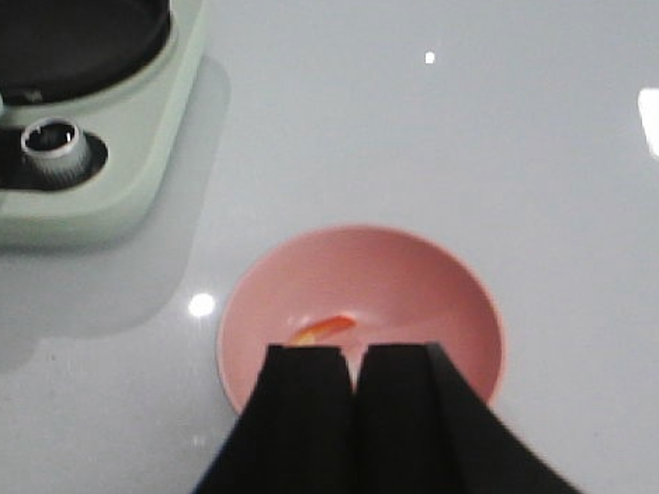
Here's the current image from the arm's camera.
Input: Let me know the depth of the spot at pixel (55, 455).
(A) 55 mm
(B) 356 mm
(C) 102 mm
(D) 191 mm
Output: (B)
Input: How far is the spot at pixel (381, 191) from where the picture was taken?
(A) 862 mm
(B) 463 mm
Output: (B)
Input: closer one? the spot at pixel (167, 219) / the spot at pixel (443, 385)
(A) the spot at pixel (167, 219)
(B) the spot at pixel (443, 385)
Output: (B)
Input: distance the spot at pixel (381, 191) and the spot at pixel (259, 232)
(A) 180 mm
(B) 87 mm
Output: (B)
Input: What is the distance between the camera and the spot at pixel (562, 216)?
(A) 1101 mm
(B) 702 mm
(C) 448 mm
(D) 1726 mm
Output: (C)
